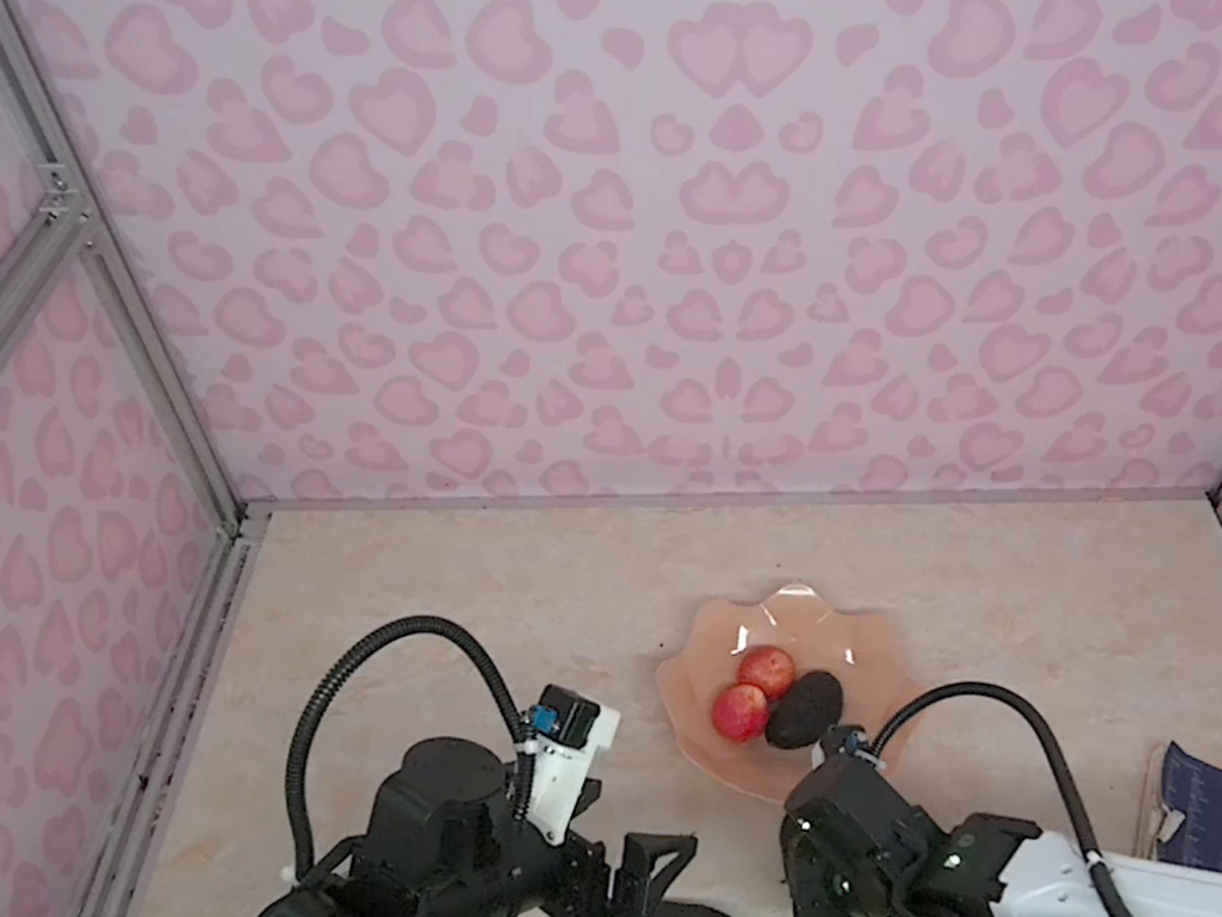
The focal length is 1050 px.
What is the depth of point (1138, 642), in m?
1.10
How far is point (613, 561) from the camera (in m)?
1.18
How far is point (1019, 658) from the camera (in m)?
1.09
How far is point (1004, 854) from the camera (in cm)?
61.5
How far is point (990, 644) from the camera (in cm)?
110.3
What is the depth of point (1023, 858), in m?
0.61
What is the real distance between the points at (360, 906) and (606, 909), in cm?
15.6
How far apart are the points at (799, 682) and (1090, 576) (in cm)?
39.5
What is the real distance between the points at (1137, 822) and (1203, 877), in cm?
46.2
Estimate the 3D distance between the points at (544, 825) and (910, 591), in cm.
61.6
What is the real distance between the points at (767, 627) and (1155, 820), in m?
0.40
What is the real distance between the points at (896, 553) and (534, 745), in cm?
67.2
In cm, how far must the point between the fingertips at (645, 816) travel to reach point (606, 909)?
9.4
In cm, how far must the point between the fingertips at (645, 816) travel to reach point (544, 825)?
10.5
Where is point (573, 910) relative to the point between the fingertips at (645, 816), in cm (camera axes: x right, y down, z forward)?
-4.2, 3.9, -9.1
